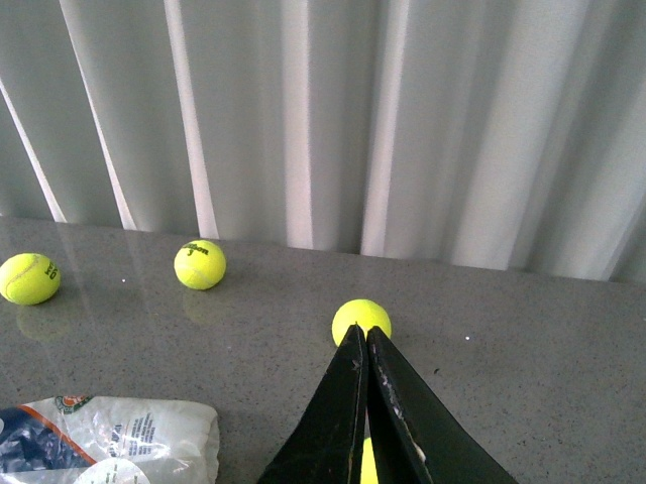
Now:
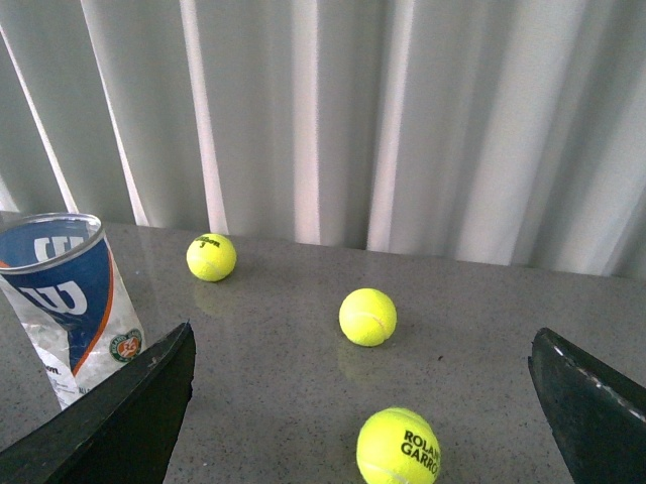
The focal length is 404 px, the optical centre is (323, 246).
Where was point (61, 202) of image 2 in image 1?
[44, 205]
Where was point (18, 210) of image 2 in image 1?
[1, 213]
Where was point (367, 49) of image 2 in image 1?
[361, 48]
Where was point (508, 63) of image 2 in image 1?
[507, 63]
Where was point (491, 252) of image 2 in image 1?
[488, 257]
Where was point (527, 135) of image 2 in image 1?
[526, 138]
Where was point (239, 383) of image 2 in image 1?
[228, 400]
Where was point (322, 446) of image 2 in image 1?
hidden
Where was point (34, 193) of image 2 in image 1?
[17, 195]
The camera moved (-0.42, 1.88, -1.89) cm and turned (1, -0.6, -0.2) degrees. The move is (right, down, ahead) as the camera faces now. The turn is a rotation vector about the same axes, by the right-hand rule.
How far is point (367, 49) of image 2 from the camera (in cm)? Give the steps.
Same point in image 1: (361, 48)
Lens distortion: small
Without the rotation = (361, 48) rotated by (-1, 0.6, 0.2) degrees = (366, 57)
Disparity in y = 57 - 49 = 8 px, too small to triangulate
Estimated depth ≈ 54.9 cm
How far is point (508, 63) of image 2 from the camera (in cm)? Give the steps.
Same point in image 1: (507, 63)
Lens distortion: small
Without the rotation = (507, 63) rotated by (-1, 0.6, 0.2) degrees = (511, 71)
Disparity in y = 71 - 63 = 8 px, too small to triangulate
Estimated depth ≈ 52.5 cm
